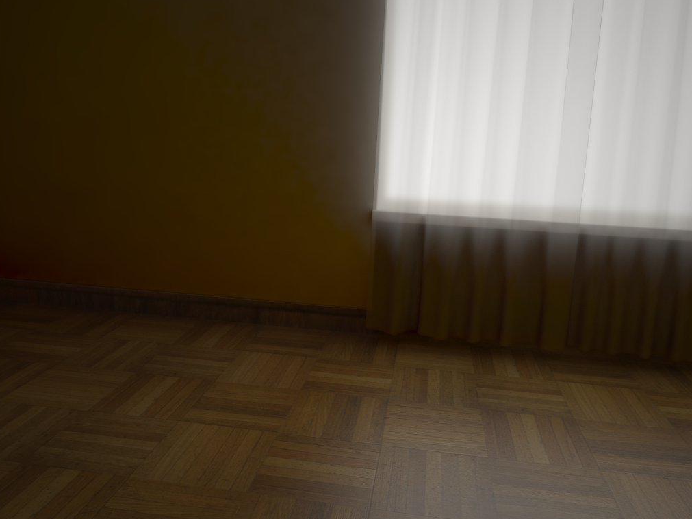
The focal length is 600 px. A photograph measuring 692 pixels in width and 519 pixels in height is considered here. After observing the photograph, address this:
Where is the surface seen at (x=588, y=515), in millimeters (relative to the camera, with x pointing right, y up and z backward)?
(501, -525, -1299)

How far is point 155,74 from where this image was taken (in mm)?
2260

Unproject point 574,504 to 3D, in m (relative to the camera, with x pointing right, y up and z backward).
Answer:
(0.49, -0.52, -1.33)

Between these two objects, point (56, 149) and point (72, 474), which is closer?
point (72, 474)

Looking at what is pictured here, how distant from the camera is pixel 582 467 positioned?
148 centimetres

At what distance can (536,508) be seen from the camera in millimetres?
1314

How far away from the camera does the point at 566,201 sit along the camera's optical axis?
2.03m

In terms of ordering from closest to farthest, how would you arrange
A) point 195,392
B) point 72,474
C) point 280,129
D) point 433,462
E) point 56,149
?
point 72,474 < point 433,462 < point 195,392 < point 280,129 < point 56,149

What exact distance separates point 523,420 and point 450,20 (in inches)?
50.5

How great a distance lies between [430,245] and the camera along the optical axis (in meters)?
2.15

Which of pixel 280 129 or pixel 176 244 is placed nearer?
pixel 280 129

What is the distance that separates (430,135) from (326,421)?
41.2 inches

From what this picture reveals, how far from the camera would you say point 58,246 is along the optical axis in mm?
2461

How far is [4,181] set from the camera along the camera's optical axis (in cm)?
244

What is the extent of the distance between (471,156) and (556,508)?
45.8 inches

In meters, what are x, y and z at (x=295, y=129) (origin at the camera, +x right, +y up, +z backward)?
(-0.19, 0.48, -2.23)

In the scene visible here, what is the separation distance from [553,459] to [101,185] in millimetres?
1877

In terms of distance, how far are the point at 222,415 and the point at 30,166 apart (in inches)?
56.8

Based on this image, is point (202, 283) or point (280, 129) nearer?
point (280, 129)

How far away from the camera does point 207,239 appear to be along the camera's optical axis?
7.76 ft

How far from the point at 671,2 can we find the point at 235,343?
6.09ft

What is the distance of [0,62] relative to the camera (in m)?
2.34

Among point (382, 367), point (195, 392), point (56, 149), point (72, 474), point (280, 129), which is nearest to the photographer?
point (72, 474)
